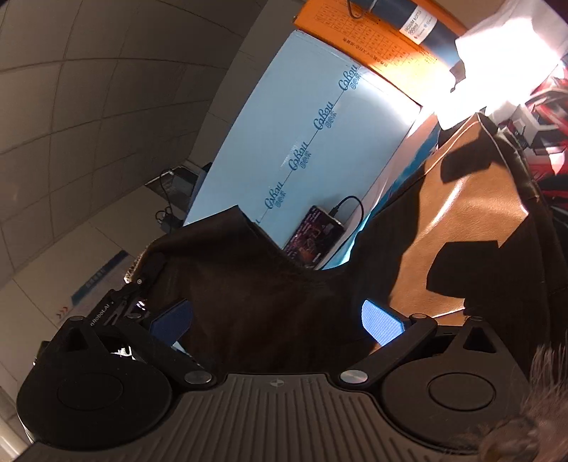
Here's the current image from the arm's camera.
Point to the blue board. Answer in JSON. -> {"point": [312, 142]}
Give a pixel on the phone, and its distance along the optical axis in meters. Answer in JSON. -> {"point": [314, 236], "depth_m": 0.5}
